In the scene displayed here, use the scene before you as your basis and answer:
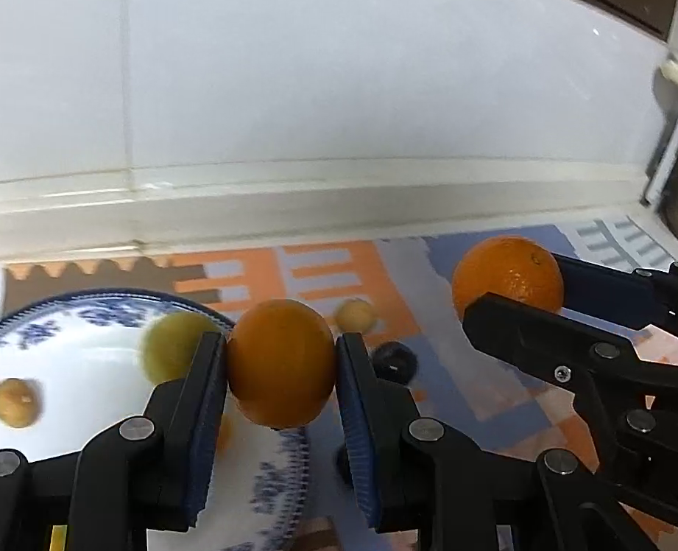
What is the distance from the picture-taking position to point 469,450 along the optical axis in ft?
0.25

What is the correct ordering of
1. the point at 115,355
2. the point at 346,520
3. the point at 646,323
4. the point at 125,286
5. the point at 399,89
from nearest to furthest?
the point at 646,323
the point at 346,520
the point at 115,355
the point at 125,286
the point at 399,89

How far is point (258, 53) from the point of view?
28.7 cm

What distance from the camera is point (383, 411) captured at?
0.09m

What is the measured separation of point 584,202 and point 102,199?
1.846ft

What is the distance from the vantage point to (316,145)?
35.8 cm

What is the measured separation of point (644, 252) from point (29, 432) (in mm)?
638

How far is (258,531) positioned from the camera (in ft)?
0.62

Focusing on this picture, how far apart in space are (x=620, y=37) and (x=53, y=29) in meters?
0.56

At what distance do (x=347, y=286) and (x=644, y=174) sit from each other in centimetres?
56.1

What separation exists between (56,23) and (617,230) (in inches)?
24.66

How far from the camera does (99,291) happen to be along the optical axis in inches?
10.77

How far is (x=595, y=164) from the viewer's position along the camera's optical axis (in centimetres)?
52.5

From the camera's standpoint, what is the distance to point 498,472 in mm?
77

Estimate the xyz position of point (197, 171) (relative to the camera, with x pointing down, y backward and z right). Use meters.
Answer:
(-0.080, -0.332, -0.109)

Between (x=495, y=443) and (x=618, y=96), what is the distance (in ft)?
1.50

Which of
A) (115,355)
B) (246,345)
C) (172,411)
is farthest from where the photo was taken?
(115,355)

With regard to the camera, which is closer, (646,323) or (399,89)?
(646,323)

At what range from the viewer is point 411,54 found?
0.33m

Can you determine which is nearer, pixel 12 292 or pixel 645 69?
pixel 12 292

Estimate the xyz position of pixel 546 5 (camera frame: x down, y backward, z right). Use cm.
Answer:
(-24.5, -34.1, 20.7)

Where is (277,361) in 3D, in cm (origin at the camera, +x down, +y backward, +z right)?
(2.1, -11.0, -1.5)

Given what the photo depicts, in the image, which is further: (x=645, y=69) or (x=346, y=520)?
(x=645, y=69)
